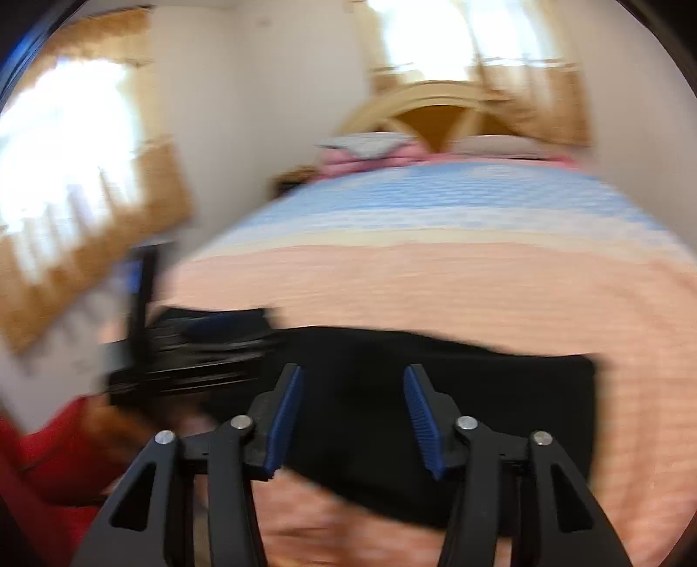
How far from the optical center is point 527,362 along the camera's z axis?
0.169 metres

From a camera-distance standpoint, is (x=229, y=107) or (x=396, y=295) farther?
(x=229, y=107)

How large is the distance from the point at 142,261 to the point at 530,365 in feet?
0.919

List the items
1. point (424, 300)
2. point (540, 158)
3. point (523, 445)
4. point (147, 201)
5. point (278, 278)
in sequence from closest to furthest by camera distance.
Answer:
1. point (523, 445)
2. point (424, 300)
3. point (278, 278)
4. point (540, 158)
5. point (147, 201)

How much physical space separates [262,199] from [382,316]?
2144 mm

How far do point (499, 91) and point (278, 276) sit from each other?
171.5 cm

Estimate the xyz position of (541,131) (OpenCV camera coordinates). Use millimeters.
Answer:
(1167, -1024, 1083)

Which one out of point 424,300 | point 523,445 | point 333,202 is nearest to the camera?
point 523,445

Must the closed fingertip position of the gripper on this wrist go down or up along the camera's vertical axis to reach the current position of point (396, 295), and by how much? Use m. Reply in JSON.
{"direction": "up", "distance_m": 0.040}

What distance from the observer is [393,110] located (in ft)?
4.805

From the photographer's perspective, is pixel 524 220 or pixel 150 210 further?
pixel 150 210

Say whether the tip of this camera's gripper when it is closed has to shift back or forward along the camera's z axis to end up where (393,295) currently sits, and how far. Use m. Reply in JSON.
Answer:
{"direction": "forward", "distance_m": 0.175}

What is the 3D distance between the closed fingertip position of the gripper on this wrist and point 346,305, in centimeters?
19.1

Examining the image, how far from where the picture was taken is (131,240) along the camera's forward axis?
3.671ft

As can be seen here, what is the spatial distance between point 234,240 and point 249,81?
6.777 ft

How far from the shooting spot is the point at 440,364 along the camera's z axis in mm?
200

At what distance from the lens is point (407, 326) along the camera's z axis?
0.826ft

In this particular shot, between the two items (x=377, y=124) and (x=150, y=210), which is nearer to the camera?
(x=150, y=210)

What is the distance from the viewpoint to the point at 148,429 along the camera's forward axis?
145mm

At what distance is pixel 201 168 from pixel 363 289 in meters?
1.848

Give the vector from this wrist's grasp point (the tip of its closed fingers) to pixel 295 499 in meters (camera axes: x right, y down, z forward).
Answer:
(-0.040, 0.104, 0.017)

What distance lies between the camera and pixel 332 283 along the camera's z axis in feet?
1.252

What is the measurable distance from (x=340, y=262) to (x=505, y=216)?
336 mm

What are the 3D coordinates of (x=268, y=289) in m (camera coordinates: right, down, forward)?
(-0.134, -0.015, 0.423)

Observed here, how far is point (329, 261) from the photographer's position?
45.4cm

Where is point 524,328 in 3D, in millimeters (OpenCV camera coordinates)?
(156, 27, 205)

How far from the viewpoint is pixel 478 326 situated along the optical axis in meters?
0.226
